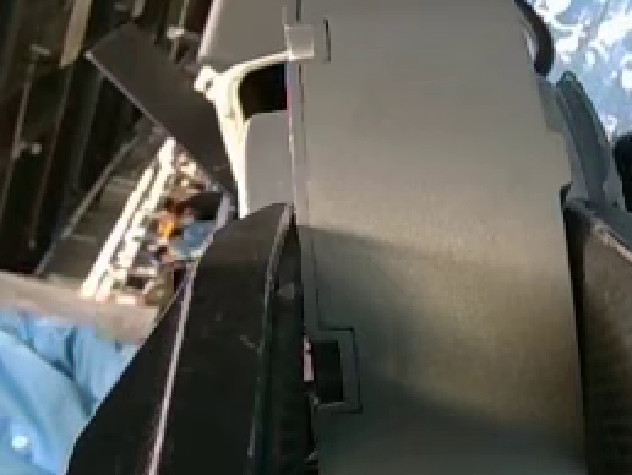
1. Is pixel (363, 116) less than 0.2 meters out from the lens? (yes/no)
Yes.
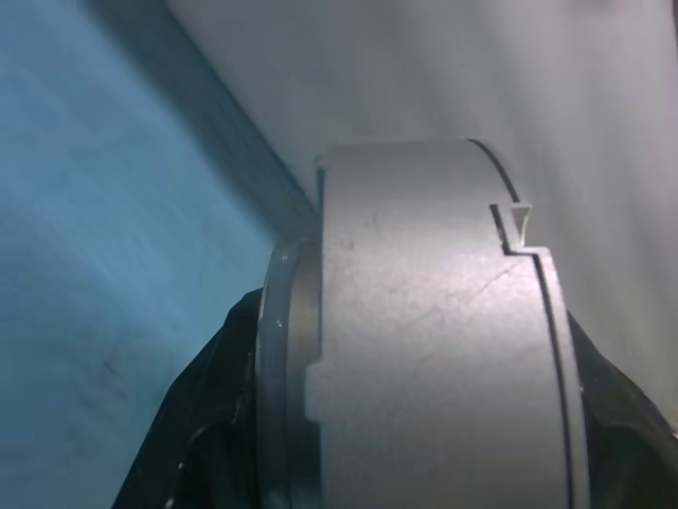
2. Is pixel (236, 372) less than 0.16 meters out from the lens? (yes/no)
Yes.
